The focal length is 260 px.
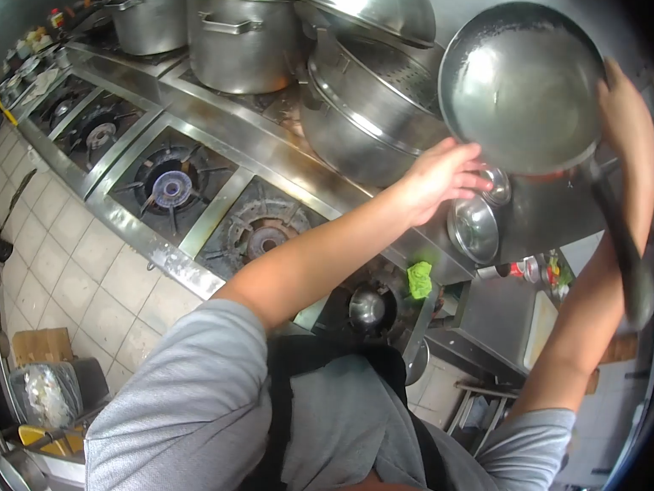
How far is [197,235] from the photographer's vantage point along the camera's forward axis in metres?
0.621

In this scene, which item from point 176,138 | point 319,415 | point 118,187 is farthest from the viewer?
point 176,138

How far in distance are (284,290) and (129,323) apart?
135.1 cm

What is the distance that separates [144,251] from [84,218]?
106.0 cm

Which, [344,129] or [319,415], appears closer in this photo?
[319,415]

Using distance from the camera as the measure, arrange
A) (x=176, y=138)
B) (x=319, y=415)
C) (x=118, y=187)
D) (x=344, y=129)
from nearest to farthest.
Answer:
(x=319, y=415)
(x=344, y=129)
(x=118, y=187)
(x=176, y=138)

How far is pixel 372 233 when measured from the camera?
28.4 cm

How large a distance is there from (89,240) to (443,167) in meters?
1.667

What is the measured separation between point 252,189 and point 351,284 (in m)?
0.396

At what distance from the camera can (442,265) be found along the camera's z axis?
0.808 metres

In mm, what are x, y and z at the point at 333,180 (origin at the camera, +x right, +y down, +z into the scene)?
(20, -165, 659)

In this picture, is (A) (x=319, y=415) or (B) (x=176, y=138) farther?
(B) (x=176, y=138)

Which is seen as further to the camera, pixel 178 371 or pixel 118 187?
pixel 118 187

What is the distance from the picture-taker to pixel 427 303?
0.778 meters

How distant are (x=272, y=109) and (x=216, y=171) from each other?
24.1 centimetres

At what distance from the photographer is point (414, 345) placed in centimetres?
75.6

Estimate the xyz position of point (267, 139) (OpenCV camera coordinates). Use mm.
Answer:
(-162, -300, 684)

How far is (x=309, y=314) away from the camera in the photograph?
68.1cm

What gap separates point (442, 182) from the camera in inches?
10.64

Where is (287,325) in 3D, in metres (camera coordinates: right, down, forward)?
(-0.097, 0.202, 0.636)

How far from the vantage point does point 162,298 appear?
1.180 meters

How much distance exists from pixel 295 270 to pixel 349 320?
0.526 metres

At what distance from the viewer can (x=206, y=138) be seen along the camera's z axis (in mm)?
717
